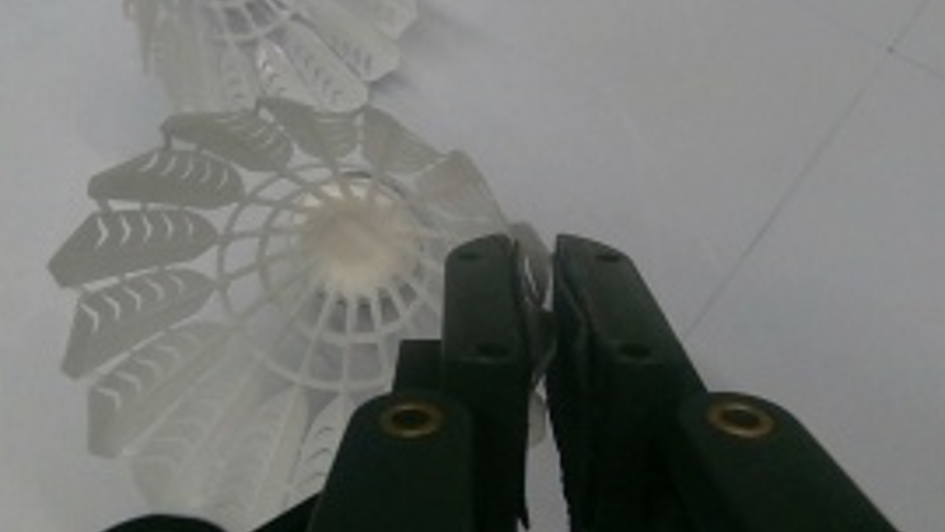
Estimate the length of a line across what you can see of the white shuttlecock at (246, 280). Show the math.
True span ≈ 8.6 cm
Opposite edges: (110, 454), (379, 114)
Span in the image = sqrt((379 - 110)^2 + (454 - 114)^2) = 434 px
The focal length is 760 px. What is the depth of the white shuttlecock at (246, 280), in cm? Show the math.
Depth = focal length * true span / span in the image = 760 * 8.6 / 434 = 15.1 cm
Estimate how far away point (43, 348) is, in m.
0.16
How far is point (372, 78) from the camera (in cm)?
18.7
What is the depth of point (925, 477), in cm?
14.7
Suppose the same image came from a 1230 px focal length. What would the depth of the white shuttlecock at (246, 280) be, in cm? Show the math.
Depth = focal length * true span / span in the image = 1230 * 8.6 / 434 = 24.4 cm
